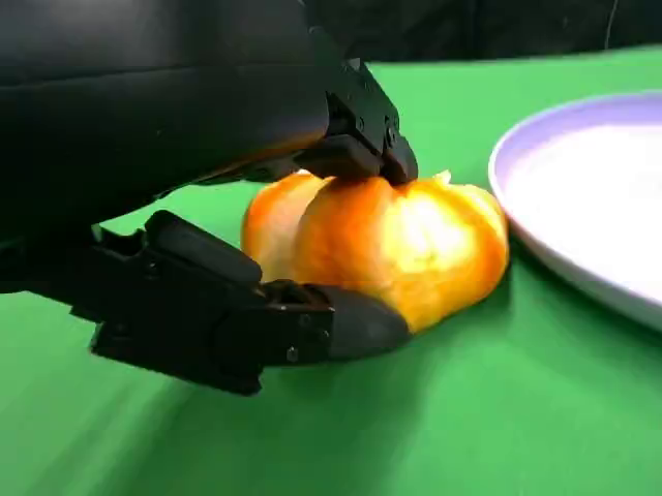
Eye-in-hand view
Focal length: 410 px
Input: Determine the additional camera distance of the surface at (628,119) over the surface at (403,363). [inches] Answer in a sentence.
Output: That's about 3.9 inches.
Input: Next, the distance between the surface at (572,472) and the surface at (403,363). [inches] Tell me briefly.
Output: Straight line: 2.2 inches.
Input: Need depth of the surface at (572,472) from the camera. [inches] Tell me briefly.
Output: Depth: 4.0 inches.
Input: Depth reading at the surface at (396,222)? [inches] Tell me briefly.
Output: 5.2 inches from the camera.
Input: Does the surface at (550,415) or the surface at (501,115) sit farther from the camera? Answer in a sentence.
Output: The surface at (501,115) is further away.
